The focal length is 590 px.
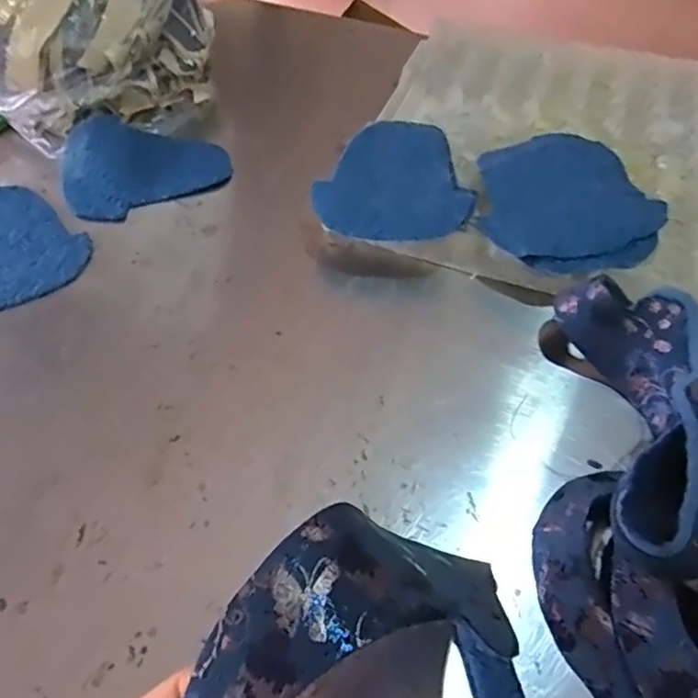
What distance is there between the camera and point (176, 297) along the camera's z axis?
47.7cm

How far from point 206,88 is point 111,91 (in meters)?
0.106

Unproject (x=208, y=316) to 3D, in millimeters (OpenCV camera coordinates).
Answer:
(-110, -26, 466)

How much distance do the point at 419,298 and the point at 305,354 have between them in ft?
0.360

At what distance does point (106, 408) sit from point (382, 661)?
0.251m

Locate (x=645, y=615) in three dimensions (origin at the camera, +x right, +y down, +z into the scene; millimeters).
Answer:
(152, 137, 303)

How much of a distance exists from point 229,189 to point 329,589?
0.454 meters

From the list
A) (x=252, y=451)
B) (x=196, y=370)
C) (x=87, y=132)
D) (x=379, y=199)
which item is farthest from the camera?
(x=87, y=132)

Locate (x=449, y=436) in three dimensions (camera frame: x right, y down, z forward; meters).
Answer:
(0.067, 0.058, 0.395)

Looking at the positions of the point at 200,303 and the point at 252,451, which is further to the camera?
the point at 200,303

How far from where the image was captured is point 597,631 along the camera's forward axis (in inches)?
12.15

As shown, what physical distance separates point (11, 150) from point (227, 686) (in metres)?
0.625

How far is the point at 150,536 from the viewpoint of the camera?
35.3 centimetres

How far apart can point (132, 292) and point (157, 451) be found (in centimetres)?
15.4

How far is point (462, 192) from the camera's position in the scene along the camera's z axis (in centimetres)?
49.3

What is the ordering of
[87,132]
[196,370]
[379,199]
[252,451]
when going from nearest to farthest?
[252,451], [196,370], [379,199], [87,132]

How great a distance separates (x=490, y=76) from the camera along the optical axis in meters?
0.641

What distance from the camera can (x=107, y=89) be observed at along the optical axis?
59.4 centimetres

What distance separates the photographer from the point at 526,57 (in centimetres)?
66.3

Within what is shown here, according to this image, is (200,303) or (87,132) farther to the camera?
(87,132)

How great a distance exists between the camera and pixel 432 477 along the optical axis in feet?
1.236

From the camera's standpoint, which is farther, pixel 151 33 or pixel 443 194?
pixel 151 33

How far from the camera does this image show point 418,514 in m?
0.360
